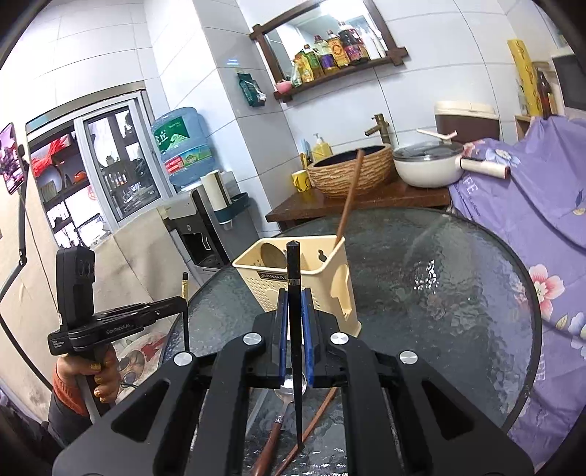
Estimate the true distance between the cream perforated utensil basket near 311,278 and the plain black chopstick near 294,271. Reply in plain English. The real-world distance between the cream perforated utensil basket near 311,278 and the plain black chopstick near 294,271 is approximately 112 millimeters.
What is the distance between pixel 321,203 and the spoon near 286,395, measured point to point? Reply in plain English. The distance separating pixel 321,203 and the spoon near 286,395 is roughly 791 millimeters.
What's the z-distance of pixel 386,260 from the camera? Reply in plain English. Pixel 386,260 appears at a camera distance of 442 millimeters.
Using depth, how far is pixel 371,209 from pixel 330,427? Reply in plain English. The distance from pixel 371,209 to pixel 330,427 is 636 millimeters.
